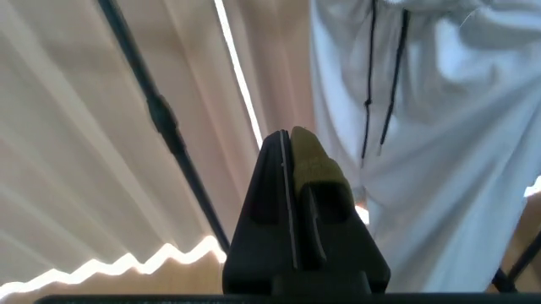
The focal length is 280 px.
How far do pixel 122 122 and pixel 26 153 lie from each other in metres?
0.292

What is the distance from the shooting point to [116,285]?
1.223m

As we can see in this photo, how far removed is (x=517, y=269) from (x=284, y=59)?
96.6 centimetres

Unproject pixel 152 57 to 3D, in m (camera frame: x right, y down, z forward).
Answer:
(-0.296, -0.247, 0.705)

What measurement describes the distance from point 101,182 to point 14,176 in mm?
237

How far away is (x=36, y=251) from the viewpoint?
42.78 inches

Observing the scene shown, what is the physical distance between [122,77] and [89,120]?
176mm

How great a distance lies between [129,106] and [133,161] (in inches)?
8.08

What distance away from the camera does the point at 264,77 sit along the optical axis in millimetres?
732

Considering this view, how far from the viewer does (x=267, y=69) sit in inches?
28.26

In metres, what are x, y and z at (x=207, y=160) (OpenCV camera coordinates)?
(-0.200, 0.023, 0.919)

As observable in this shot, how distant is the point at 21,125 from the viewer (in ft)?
2.480

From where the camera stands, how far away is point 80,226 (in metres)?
1.037

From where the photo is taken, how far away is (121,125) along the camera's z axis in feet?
2.687

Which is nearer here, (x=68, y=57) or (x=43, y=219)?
(x=68, y=57)

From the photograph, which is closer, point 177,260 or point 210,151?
point 210,151

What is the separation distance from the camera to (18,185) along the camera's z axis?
868mm

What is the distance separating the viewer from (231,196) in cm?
103.0

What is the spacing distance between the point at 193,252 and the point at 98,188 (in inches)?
20.13

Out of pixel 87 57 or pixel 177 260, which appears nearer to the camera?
pixel 87 57

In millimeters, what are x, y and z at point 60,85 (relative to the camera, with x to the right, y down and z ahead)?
(-539, -176, 711)
